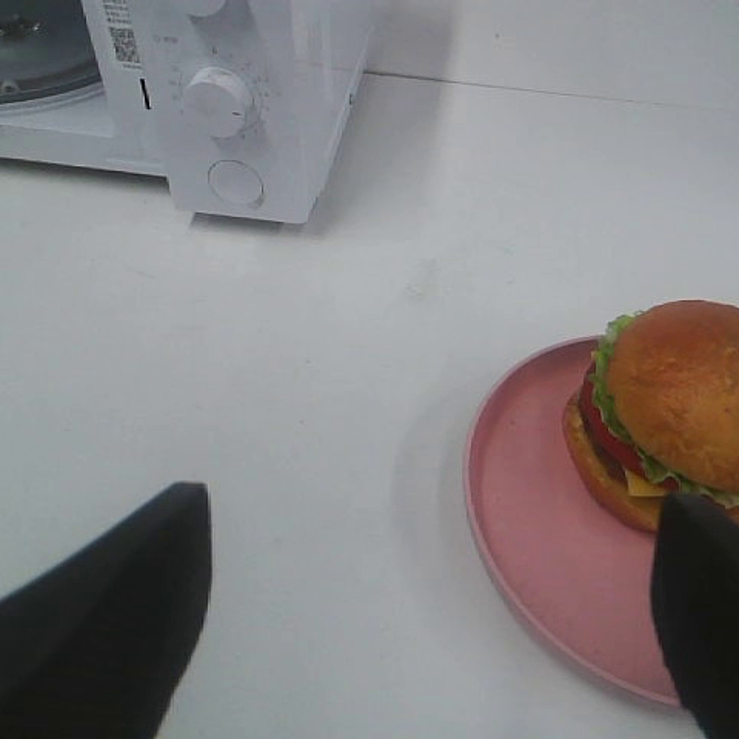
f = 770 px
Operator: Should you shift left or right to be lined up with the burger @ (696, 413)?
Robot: right
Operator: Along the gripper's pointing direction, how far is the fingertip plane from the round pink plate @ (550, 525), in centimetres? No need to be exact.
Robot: 22cm
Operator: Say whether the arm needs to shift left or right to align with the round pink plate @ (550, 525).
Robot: right
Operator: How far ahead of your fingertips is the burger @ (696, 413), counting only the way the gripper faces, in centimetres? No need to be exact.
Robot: 20cm
